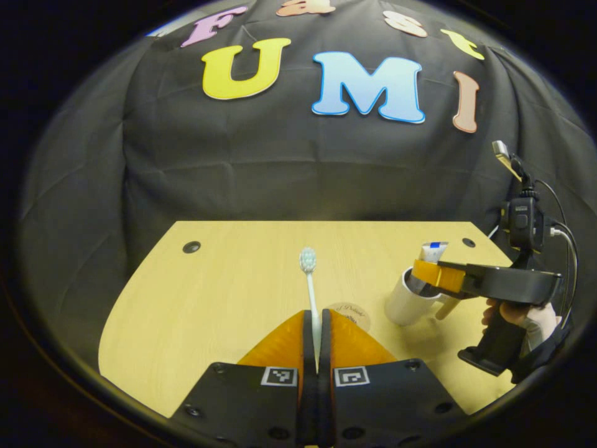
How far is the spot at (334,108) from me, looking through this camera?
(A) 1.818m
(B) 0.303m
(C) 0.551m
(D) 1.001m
C
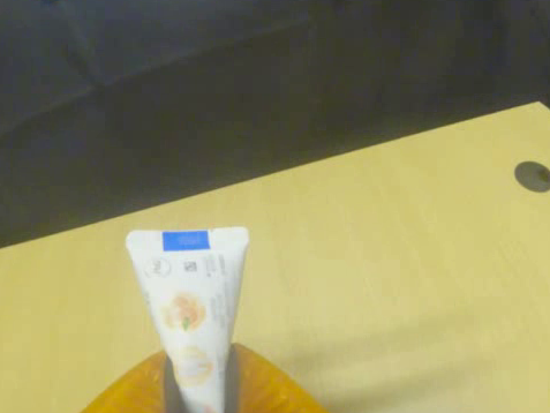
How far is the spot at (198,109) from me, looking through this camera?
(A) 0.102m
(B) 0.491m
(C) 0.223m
B
